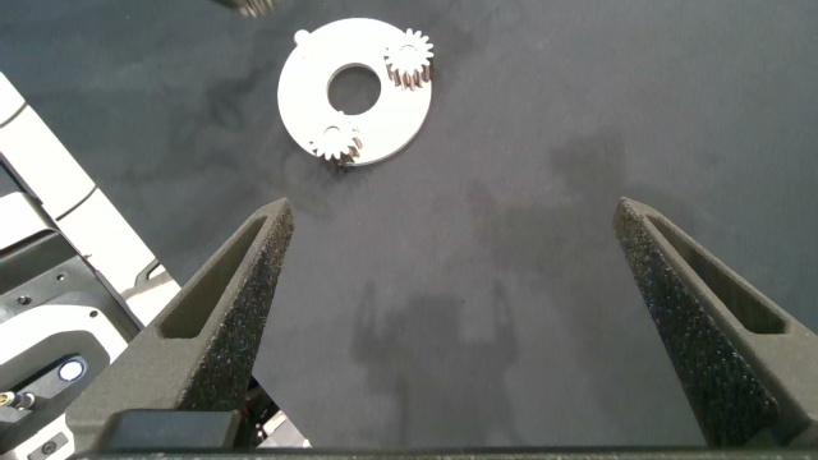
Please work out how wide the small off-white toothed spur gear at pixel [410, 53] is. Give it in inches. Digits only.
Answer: 1.5
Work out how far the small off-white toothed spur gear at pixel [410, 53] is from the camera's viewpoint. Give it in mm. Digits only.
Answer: 351
